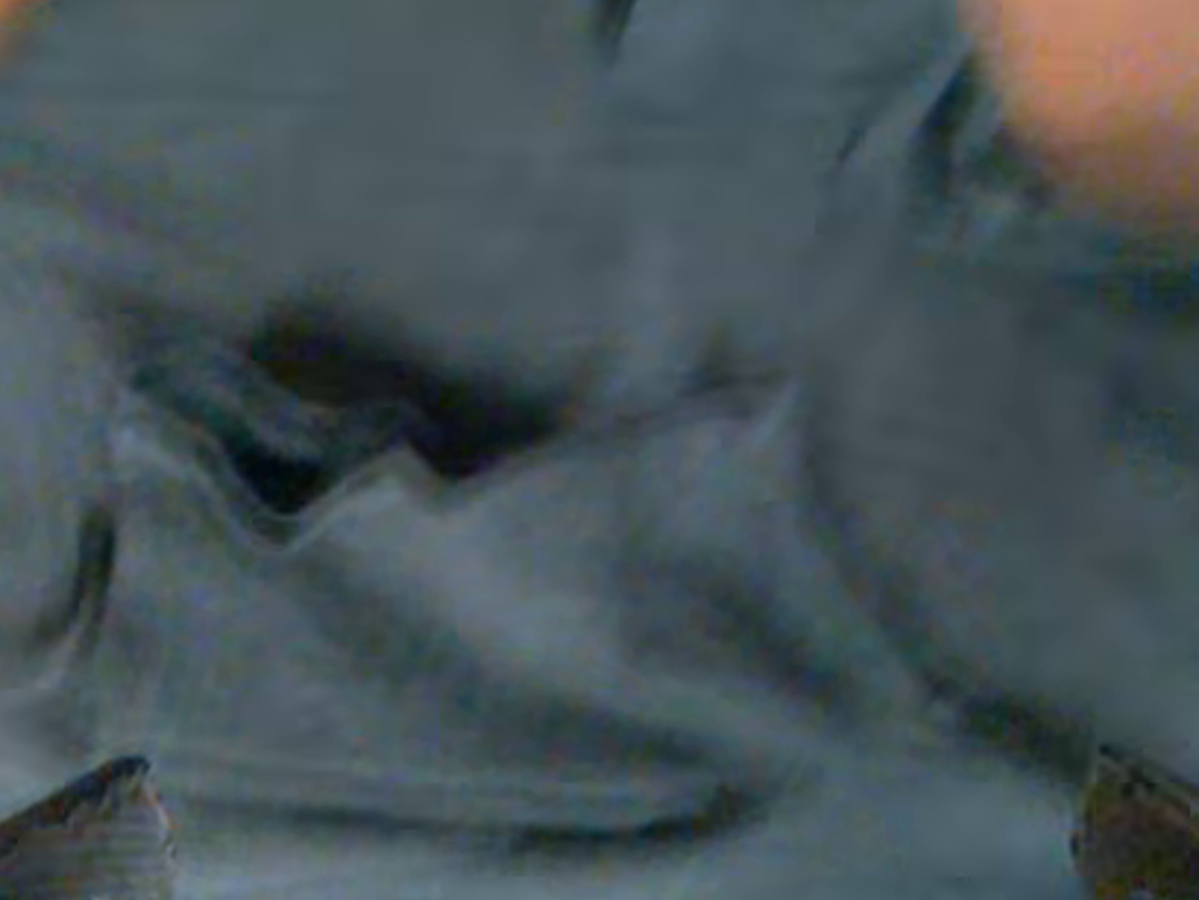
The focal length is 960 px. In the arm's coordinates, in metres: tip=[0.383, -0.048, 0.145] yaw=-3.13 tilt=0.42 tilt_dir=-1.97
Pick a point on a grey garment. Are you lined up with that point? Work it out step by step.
Grey garment: pixel (617, 710)
Where the gripper would land: (521, 554)
Error right in the image: about 0.025 m
Error up in the image: about -0.043 m
Image right, in the arm's axes = (cos(yaw), sin(yaw)) = (cos(-3.13), sin(-3.13)) = (-1.000, -0.012)
Image up, in the arm's axes = (-sin(yaw), cos(yaw)) = (0.012, -1.000)
Move = error right * image right + error up * image up = 0.025 * (-1.000, -0.012) + (-0.043) * (0.012, -1.000) = (-0.026, 0.043) m
Goal = tip + move = (0.383, -0.048) + (-0.026, 0.043) = (0.357, -0.005) m
Distance to move = sqrt((-0.026)^2 + 0.043^2) = 0.050 m
Lined up (within 0.02 m)? 0.050 >= 0.02, so no
